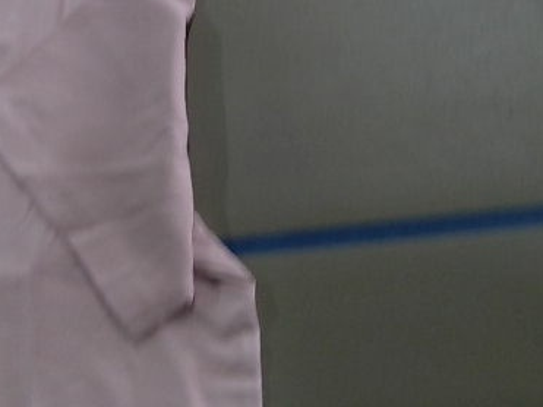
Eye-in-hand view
* **depth at the spot at pixel (109, 353):** 335 millimetres
* **the spot at pixel (81, 185) range from camera:** 359 millimetres
* **the spot at pixel (160, 38) distance from viewpoint:** 370 millimetres
* **measured distance the spot at pixel (160, 38) to the spot at pixel (81, 185):** 92 millimetres
* **depth of the spot at pixel (130, 131):** 360 millimetres
* **Distance (the spot at pixel (227, 179), the spot at pixel (141, 43)):** 96 millimetres
* **the spot at pixel (227, 179) z-depth:** 345 millimetres
* **lens-to-spot at pixel (261, 53) distance:** 358 millimetres
